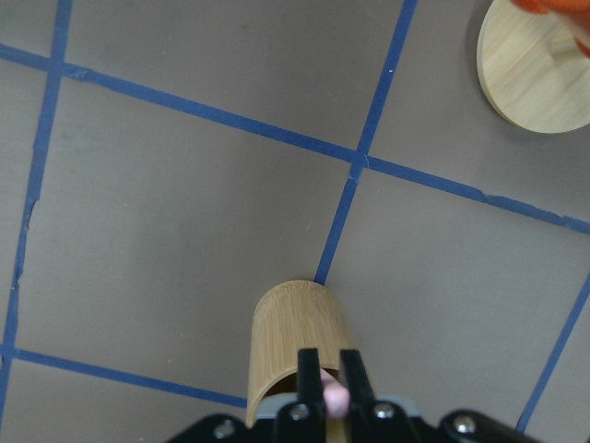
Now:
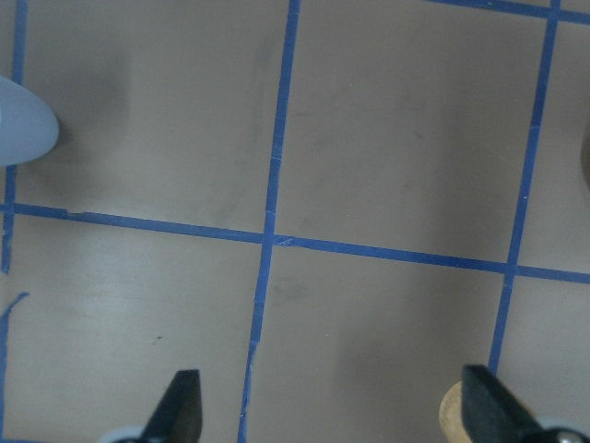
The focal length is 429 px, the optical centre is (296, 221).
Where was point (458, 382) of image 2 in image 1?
[280, 284]
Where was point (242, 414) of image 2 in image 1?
[14, 287]
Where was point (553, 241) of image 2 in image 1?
[415, 133]
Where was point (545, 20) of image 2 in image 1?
out of view
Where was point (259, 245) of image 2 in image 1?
[44, 74]
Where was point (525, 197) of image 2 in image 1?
[391, 71]
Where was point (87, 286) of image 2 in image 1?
out of view
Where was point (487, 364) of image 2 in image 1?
[316, 267]
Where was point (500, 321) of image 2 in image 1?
[338, 220]
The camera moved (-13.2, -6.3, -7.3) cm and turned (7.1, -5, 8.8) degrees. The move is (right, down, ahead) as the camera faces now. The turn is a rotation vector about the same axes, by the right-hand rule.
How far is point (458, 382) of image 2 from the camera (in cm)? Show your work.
Match in image 1: (280, 284)
Lens distortion: small
With the camera's turn undone = (280, 284) rotated by (-7.1, 5, -8.8) degrees = (332, 338)
Disparity in x = 332 - 458 = -126 px
Pixels from centre = 332 - 296 = 36 px
Depth = (focal length · move right - pixels from centre · move ahead) / disparity = (429 · (-13.2) - 36 · (-7.3)) / (-126) = (-5662.8 - (-262.8)) / (-126) = -5400 / (-126) = 42.9 cm
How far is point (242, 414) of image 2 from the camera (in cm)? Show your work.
Match in image 1: (14, 287)
Lens distortion: small
With the camera's turn undone = (14, 287) rotated by (-7.1, 5, -8.8) degrees = (74, 377)
Disparity in x = 74 - 242 = -168 px
Pixels from centre = 74 - 296 = -222 px
Depth = (focal length · move right - pixels from centre · move ahead) / disparity = (429 · (-13.2) - (-222) · (-7.3)) / (-168) = (-5662.8 - 1620.6) / (-168) = -7283.4 / (-168) = 43.4 cm
